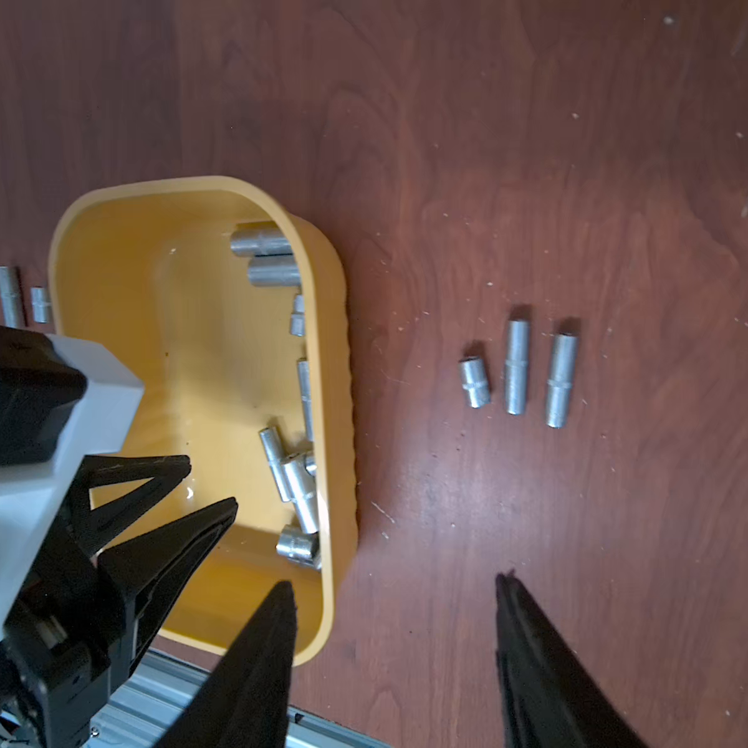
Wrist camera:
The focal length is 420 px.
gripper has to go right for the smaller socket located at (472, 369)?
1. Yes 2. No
1
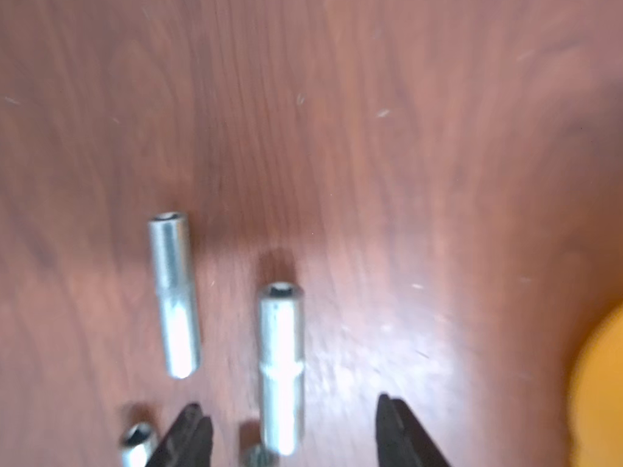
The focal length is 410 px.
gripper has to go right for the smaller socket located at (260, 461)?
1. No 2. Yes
1
